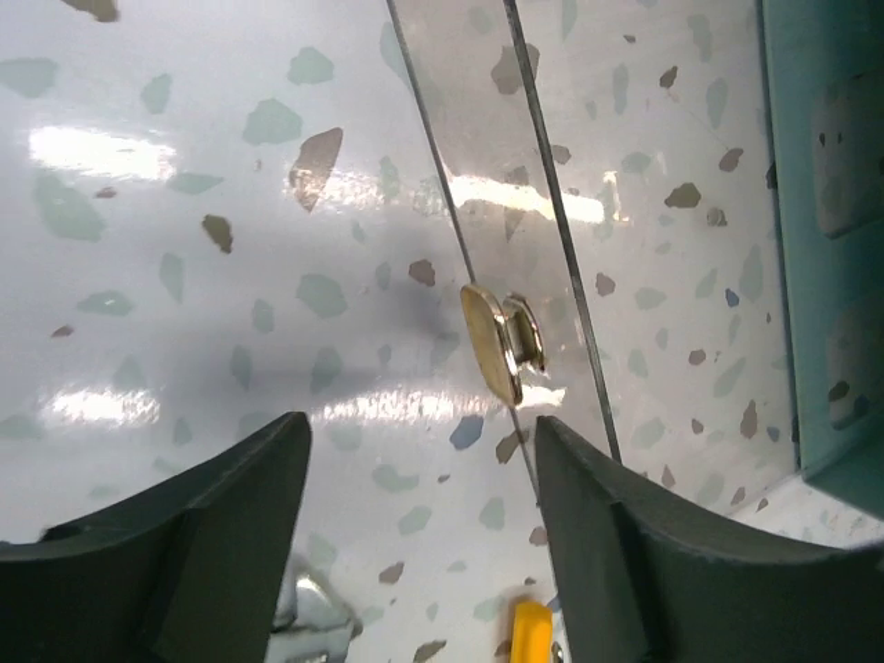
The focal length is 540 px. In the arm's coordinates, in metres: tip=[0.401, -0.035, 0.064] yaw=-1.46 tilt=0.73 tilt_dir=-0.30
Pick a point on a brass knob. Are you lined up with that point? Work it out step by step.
Brass knob: pixel (504, 332)
Going straight down, the gripper lands at: (379, 380)
Offset right in the image: about 0.026 m
Offset up in the image: about 0.023 m
Image right, in the arm's axes = (cos(yaw), sin(yaw)) = (cos(-1.46), sin(-1.46)) = (0.111, -0.994)
Image up, in the arm's axes = (-sin(yaw), cos(yaw)) = (0.994, 0.111)
Move = offset right * image right + offset up * image up = 0.026 * (0.111, -0.994) + 0.023 * (0.994, 0.111) = (0.026, -0.023) m
Target = tip + move = (0.401, -0.035) + (0.026, -0.023) = (0.427, -0.058) m
Length of the move = sqrt(0.026^2 + (-0.023)^2) = 0.035 m
Lined up (within 0.02 m)? 0.035 >= 0.02, so no
